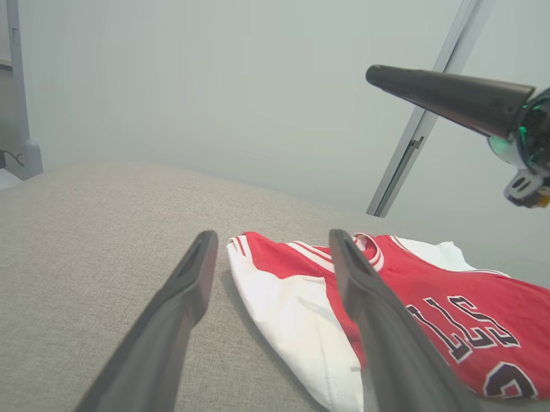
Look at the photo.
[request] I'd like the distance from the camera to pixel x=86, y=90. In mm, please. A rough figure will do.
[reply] From the lens, pixel x=86, y=90 is about 671 mm away.
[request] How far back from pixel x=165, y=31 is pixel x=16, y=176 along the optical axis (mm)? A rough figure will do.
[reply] Along the depth axis, pixel x=16, y=176 lies beyond pixel x=165, y=31 by 355 mm.
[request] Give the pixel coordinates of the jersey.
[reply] x=427, y=309
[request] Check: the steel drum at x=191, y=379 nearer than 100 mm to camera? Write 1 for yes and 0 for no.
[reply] This photo doesn't show any steel drum.
